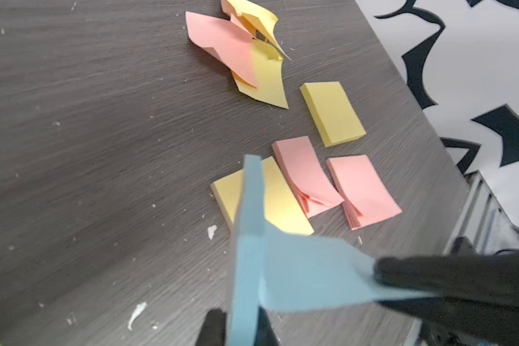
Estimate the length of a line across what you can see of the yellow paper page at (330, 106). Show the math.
Physical size ≈ 7.6 cm
Edge pixels: (320, 83), (346, 141)
Size in pixels = √((346 − 320)² + (141 − 83)²) = 64 px
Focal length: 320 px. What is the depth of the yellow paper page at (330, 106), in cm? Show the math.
Distance = focal length × physical size / size in pixels = 320 × 7.6 / 64 = 38.0 cm
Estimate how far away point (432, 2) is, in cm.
60.1
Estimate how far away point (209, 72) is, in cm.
31.3
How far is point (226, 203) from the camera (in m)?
0.26
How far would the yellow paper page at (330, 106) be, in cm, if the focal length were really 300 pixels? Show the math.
Distance = focal length × physical size / size in pixels = 300 × 7.6 / 64 = 35.6 cm
